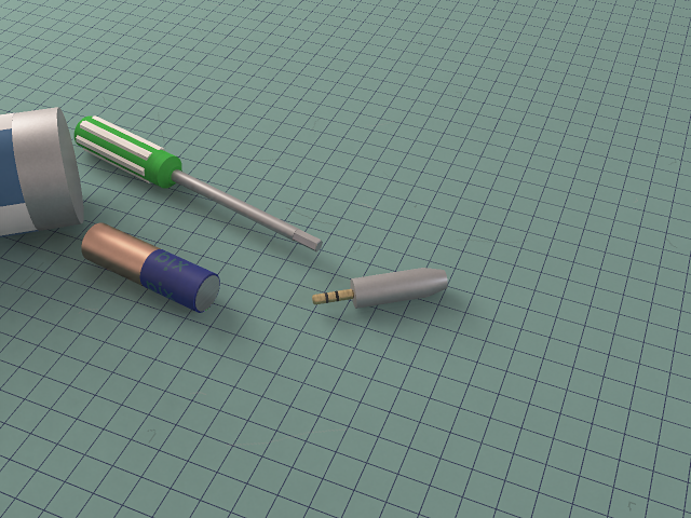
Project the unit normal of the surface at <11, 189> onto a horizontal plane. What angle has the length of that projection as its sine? 67°
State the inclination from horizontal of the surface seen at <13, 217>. 83°
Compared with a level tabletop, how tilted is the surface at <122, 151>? 53°
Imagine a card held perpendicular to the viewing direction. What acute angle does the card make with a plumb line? 44°
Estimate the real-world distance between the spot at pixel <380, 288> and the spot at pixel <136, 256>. 8.3 centimeters
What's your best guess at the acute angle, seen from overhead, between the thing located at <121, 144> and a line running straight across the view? 35°
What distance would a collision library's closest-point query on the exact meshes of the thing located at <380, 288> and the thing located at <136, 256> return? 3.2 centimeters
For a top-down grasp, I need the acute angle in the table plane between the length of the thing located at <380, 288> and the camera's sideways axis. 12°
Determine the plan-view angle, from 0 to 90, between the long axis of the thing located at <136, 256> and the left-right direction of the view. 31°
